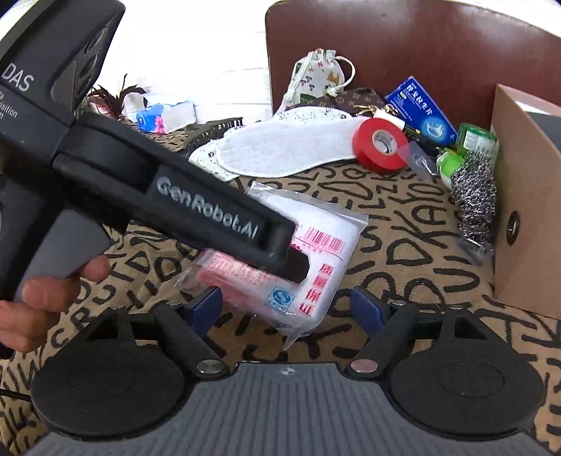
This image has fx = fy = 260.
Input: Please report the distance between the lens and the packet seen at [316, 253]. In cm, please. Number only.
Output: 17.1
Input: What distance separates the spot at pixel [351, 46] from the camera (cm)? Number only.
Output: 31.8
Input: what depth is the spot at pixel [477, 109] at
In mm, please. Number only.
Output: 268
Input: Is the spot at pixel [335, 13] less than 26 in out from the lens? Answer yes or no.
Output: Yes.
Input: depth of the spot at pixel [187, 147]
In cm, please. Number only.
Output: 36.0
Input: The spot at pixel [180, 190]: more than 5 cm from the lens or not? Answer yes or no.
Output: Yes.
